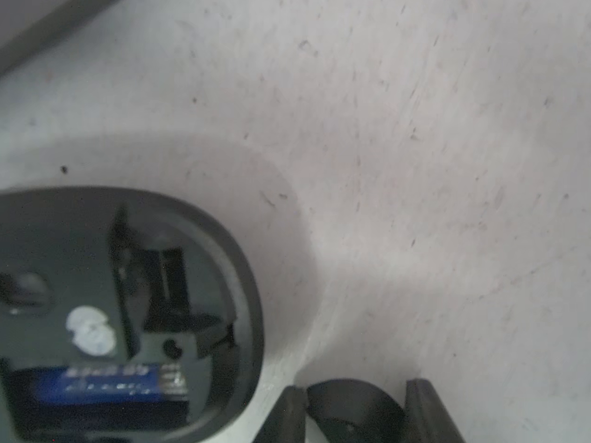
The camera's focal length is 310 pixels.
Sweeping your gaze down the frame from its upper edge, which would you notice first, the wireless mouse receiver at (x=171, y=275) or the battery at (x=103, y=384)?
Options: the wireless mouse receiver | the battery
the wireless mouse receiver
Drag the wireless mouse receiver at (x=171, y=275) horizontally toward the nearest side edge of the frame. Which of its sides is at the front, right or left?
Options: left | right
left
Which of the battery at (x=103, y=384) or the wireless mouse receiver at (x=171, y=275) sits with a smaller gap to the image's lower border?
Options: the battery | the wireless mouse receiver
the battery
Rotating the image by a full turn, which half holds the wireless mouse receiver at (x=171, y=275), left or right?
Options: right | left
left
When laying out callouts, which side of the battery at (x=103, y=384), left or right, is nearer the gripper?
Options: left | right
right
